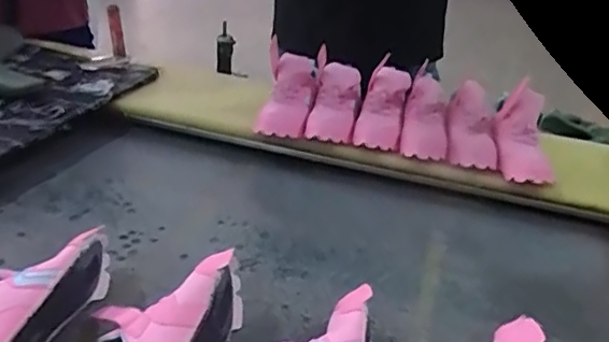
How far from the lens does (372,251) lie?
0.905 m

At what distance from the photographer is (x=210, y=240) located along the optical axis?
896 mm

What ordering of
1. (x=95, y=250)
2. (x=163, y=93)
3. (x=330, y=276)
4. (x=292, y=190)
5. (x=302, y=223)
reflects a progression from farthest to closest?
1. (x=163, y=93)
2. (x=292, y=190)
3. (x=302, y=223)
4. (x=330, y=276)
5. (x=95, y=250)

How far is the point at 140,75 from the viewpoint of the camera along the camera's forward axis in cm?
128.2

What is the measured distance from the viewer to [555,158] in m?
1.087

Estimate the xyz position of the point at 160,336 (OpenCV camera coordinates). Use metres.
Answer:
(-0.142, 0.163, 0.619)

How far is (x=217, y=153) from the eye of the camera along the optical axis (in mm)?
1134

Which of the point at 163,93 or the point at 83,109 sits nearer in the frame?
the point at 83,109

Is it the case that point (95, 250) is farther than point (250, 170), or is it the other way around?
point (250, 170)

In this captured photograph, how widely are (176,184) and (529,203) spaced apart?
1.905 ft

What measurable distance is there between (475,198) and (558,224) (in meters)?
0.138

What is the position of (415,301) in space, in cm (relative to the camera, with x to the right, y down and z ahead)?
(14.4, 16.9, 81.0)

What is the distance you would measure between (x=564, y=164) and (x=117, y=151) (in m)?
0.773

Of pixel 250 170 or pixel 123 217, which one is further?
pixel 250 170

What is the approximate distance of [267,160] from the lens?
3.717 ft

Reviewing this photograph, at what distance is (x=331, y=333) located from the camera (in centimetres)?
65.1

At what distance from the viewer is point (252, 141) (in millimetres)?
1116

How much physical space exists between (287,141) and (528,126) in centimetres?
42.3

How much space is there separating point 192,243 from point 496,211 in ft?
1.633

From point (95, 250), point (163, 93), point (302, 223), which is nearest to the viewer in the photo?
point (95, 250)

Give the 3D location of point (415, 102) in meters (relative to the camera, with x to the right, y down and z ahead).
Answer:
(0.203, -0.124, 1.142)

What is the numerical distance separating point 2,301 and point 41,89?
0.606 m

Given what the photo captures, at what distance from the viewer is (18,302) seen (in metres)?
0.647
